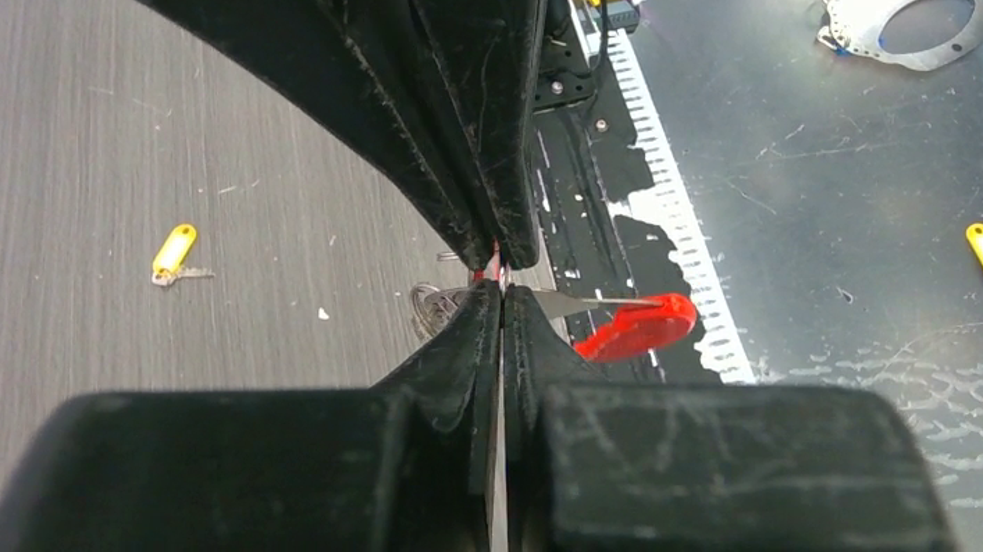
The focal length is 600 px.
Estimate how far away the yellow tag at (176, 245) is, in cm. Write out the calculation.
True size ≈ 5.0 cm
Edge pixels: (160, 278), (187, 224)
Size in the image = √((187 − 160)² + (278 − 224)²) = 60 px
Distance from the camera = focal length × true size ÷ size in the image = 600 × 5.0 ÷ 60 = 50.0 cm
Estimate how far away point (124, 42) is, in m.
0.61
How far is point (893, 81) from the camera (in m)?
0.55
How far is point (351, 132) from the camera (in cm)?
9.1
